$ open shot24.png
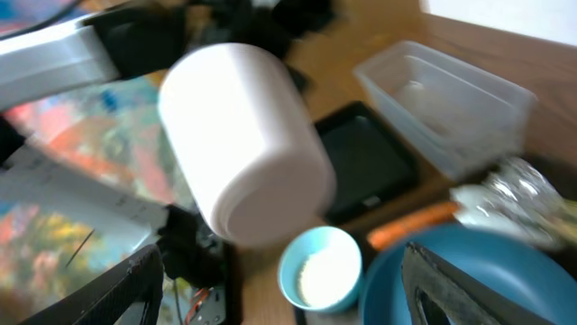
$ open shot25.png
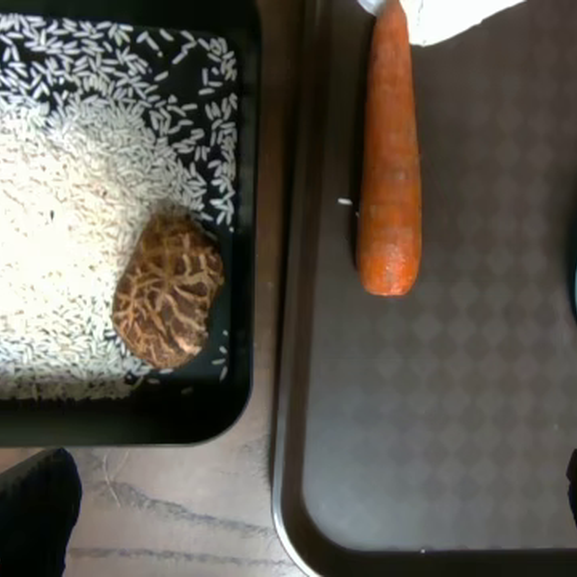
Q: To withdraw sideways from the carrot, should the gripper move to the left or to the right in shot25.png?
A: left
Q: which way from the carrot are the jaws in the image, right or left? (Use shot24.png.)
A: left
